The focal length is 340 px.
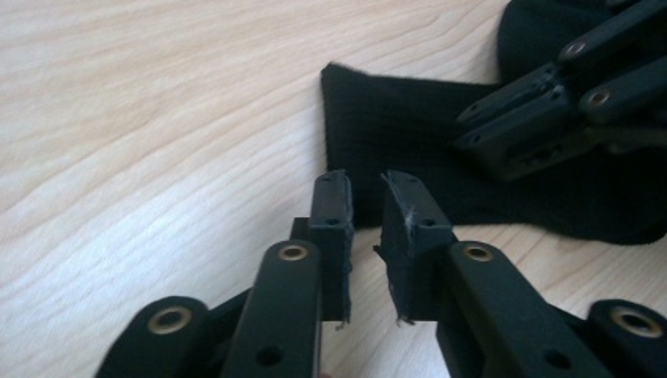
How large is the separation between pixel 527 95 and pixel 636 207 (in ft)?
0.296

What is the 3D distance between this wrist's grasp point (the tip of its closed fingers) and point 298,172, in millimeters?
36

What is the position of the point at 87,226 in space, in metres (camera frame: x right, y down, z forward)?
(-0.085, 0.013, 0.117)

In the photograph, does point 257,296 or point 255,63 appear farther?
point 255,63

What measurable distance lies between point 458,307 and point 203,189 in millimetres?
99

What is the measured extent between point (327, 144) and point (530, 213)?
87 mm

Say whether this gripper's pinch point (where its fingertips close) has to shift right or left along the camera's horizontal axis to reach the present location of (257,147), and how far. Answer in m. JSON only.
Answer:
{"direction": "left", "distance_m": 0.041}

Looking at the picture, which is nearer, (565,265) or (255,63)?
(565,265)

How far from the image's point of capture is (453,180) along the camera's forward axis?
130 mm

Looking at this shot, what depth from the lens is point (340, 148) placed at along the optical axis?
5.01 inches

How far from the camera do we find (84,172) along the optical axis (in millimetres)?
125

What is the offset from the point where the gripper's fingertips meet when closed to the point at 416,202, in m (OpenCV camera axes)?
(0.010, 0.001, -0.030)

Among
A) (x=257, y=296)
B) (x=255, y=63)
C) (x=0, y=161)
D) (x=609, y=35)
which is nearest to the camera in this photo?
(x=257, y=296)

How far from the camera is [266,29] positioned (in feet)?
0.561

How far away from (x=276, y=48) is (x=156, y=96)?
60mm

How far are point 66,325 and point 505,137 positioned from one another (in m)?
0.147

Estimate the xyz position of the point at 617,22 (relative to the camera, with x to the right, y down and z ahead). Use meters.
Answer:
(0.080, -0.047, 0.096)

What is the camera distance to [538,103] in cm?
9.9

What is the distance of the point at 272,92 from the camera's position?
15.4cm

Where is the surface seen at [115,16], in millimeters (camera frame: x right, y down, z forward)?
(-104, -82, 162)

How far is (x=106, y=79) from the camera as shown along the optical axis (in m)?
0.145

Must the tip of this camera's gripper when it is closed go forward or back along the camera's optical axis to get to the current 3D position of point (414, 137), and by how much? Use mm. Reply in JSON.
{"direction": "forward", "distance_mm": 23}

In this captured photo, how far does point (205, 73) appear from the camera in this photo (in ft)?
0.503

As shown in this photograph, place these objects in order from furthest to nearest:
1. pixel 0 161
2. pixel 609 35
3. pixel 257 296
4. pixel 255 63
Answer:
pixel 255 63 → pixel 0 161 → pixel 609 35 → pixel 257 296

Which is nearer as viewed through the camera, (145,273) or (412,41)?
(145,273)

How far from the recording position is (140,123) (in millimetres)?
137

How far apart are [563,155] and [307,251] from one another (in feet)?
0.300
